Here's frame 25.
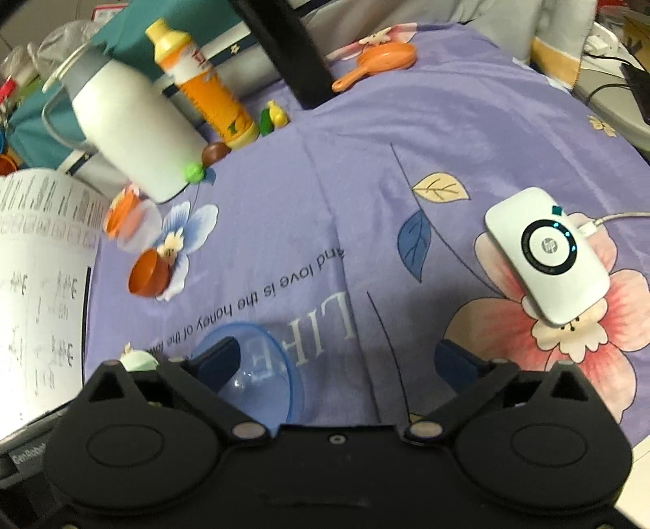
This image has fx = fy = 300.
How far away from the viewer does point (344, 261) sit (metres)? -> Approx. 0.252 m
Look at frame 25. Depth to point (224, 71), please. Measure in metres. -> Approx. 0.408 m
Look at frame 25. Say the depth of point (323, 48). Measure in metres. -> Approx. 0.413 m
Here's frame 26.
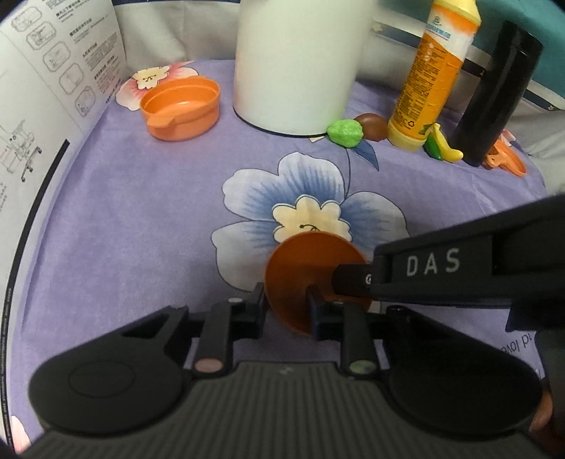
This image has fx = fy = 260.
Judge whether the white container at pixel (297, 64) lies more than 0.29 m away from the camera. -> No
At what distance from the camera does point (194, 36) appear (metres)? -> Approx. 0.313 m
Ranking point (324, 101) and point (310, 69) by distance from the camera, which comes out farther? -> Point (324, 101)
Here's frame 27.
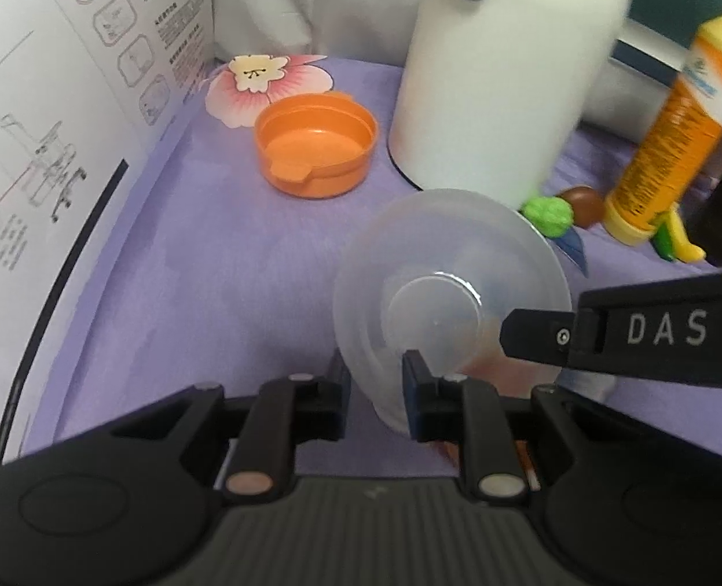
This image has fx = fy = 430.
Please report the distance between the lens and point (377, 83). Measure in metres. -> Approx. 0.378 m
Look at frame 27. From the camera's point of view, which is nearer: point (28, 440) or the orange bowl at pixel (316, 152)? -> Point (28, 440)
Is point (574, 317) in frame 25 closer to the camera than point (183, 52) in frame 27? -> Yes
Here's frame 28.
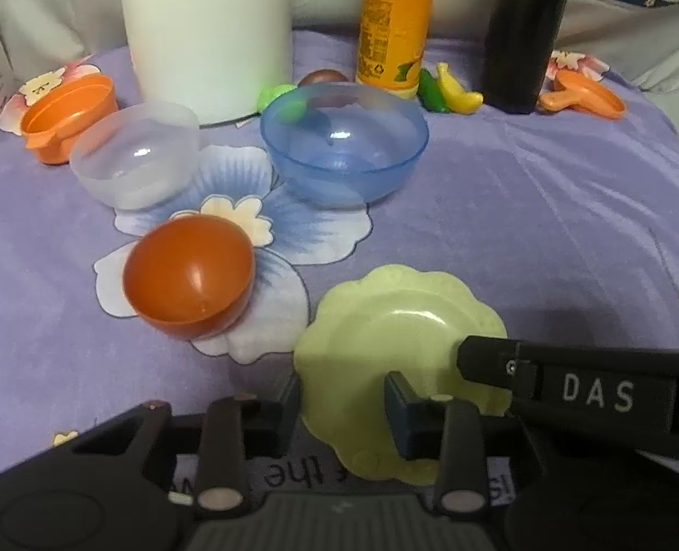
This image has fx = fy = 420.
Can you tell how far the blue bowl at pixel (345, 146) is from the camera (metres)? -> Approx. 0.300 m
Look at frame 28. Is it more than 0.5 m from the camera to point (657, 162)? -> No
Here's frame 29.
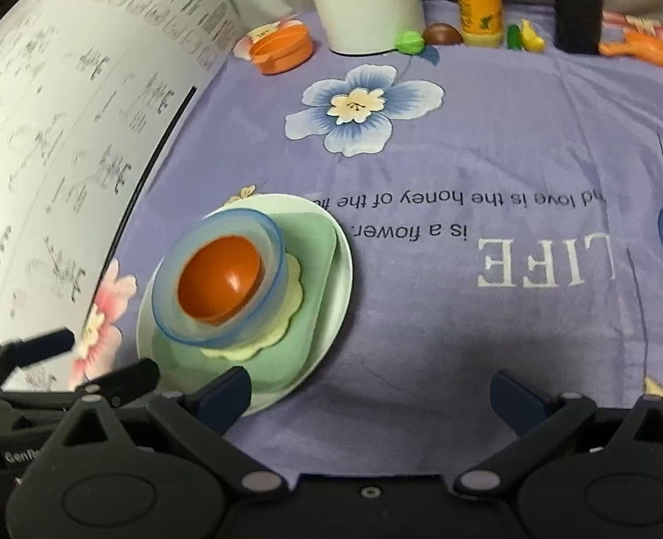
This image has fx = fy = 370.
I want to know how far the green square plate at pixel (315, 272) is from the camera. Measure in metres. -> Approx. 0.265 m
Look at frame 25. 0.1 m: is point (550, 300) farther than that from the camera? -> Yes
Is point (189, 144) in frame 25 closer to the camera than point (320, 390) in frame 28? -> No
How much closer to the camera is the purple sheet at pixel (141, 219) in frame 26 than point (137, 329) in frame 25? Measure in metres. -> 0.140 m
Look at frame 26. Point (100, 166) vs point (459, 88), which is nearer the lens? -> Point (100, 166)
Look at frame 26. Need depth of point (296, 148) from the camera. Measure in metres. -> Approx. 0.270 m
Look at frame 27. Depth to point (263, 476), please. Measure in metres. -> Approx. 0.066 m
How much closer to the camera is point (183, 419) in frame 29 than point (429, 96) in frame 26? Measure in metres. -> 0.156 m
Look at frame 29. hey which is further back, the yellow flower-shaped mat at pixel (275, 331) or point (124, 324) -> Point (124, 324)
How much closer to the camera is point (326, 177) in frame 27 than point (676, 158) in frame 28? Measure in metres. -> 0.058 m
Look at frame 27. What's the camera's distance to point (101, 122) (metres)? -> Approx. 0.253 m
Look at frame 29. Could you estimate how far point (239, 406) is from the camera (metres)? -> Approx. 0.119 m
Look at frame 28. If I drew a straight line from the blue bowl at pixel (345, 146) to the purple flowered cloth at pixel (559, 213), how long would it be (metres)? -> Approx. 0.168 m
